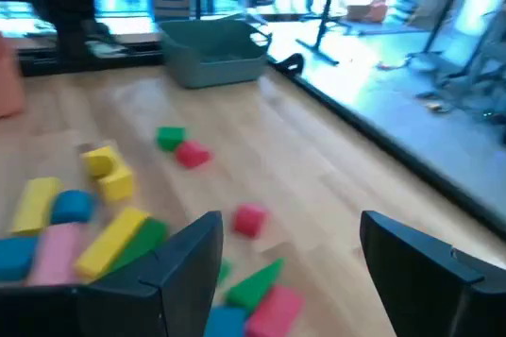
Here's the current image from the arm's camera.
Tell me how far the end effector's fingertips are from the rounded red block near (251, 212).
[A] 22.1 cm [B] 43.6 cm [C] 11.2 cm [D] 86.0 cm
[A]
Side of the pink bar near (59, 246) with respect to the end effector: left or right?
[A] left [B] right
[A]
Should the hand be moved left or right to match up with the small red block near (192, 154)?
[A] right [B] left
[B]
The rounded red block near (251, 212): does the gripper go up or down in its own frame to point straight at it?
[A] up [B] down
[B]
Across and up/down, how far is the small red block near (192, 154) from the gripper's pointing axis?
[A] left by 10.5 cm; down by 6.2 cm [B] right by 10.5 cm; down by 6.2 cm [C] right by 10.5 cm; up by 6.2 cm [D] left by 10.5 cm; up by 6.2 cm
[A]
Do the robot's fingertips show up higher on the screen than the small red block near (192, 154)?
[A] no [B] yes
[A]
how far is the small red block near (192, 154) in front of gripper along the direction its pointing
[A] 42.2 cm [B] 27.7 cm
[B]
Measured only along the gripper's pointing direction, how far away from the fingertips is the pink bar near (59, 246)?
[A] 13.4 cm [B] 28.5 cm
[A]
